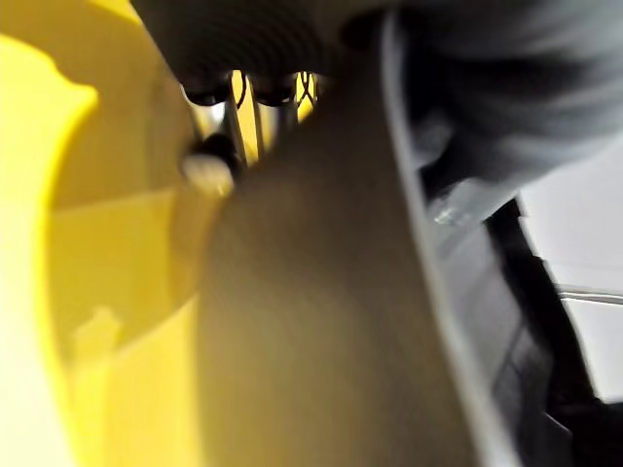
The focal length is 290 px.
depth of point <601, 404>
Report lengths in inches. Leave out the unit. Answer: 3.4
I want to know how far point <553, 425> is from point <225, 227>. Report lengths in inches. Leave out the unit. Answer: 4.2
Tell me the distance from the viewpoint to point <307, 156>. Report lengths in inches. Leave out the unit. Answer: 2.4
How long would a straight line from point <204, 349> to point <464, 300> be, in inches? Leave out the unit. Answer: 2.9
Please tell me the depth of point <204, 349> as seen from the camera. Report lengths in inches. Leave out the unit. Answer: 3.3
Camera-to-point <553, 425> range, in inches? Leave out the unit. Answer: 3.2
I'm wondering how far point <601, 404> is from point <239, 220>. Report lengths in inches. Leave out the unit. Answer: 4.7
